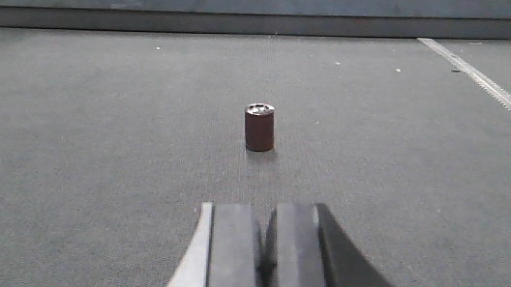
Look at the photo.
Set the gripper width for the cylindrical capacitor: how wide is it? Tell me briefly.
Somewhere near 3.0 cm.

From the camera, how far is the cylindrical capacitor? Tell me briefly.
Maybe 48.0 cm.

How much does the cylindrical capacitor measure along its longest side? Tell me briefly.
Estimated 5.0 cm.

